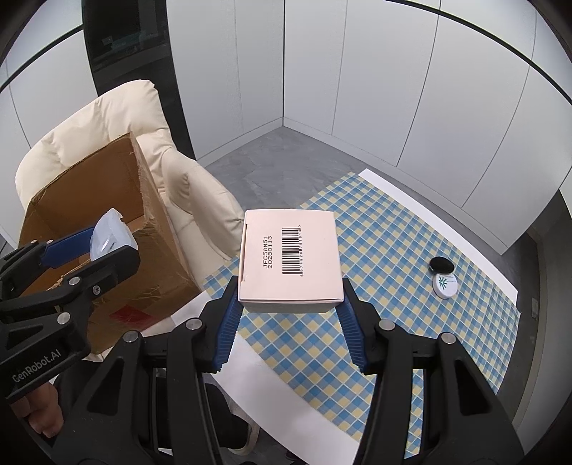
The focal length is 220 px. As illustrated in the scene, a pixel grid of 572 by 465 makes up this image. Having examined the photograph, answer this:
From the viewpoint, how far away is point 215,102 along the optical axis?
1031 mm

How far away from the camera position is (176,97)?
83.8cm

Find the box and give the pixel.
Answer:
(92, 192)

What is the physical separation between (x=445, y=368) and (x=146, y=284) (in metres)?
0.31

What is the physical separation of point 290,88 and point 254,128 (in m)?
0.38

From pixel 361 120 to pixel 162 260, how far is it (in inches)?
49.22

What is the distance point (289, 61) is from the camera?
114.1 cm

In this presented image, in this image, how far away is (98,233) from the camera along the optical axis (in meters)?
0.12

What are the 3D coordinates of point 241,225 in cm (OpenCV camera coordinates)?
(-7.6, -0.1, 36.7)

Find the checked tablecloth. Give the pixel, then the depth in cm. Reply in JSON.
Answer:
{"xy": [393, 250], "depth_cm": 37.9}

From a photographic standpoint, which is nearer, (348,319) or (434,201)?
(348,319)

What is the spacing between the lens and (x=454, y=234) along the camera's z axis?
1.317ft

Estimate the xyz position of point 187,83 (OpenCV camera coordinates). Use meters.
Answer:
(-0.487, -0.697, 0.830)

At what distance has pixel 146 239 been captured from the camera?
0.664ft

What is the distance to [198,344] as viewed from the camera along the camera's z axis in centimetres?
6.8

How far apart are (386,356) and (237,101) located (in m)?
1.37

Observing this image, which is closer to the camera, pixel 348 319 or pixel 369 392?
pixel 348 319

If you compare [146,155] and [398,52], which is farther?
[398,52]

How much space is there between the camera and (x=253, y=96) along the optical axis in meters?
1.20

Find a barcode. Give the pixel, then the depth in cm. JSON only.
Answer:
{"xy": [290, 259], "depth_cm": 10.5}
